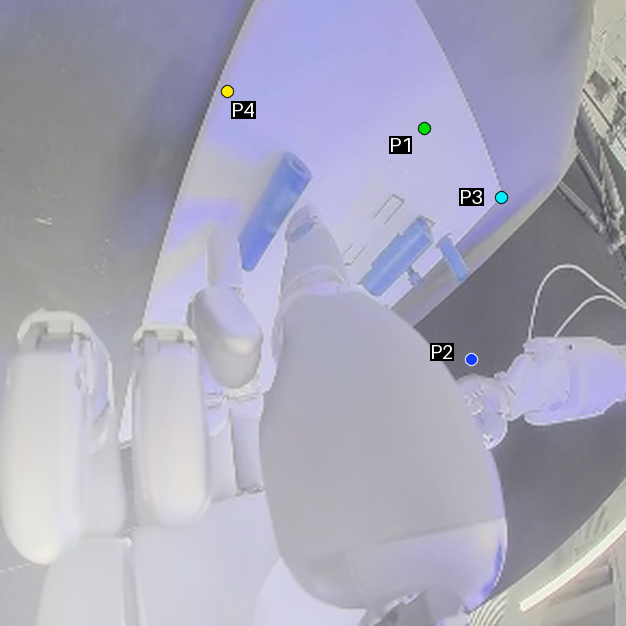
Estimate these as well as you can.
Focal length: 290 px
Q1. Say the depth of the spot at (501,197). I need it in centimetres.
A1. 34.2

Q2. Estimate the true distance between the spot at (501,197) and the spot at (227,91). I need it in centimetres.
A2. 39.2

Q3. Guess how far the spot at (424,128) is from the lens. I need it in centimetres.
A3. 15.1

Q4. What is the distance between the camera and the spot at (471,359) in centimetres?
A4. 70.1

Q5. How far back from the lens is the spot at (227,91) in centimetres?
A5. 8.3

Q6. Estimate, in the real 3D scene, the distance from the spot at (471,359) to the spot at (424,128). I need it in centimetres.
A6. 67.8

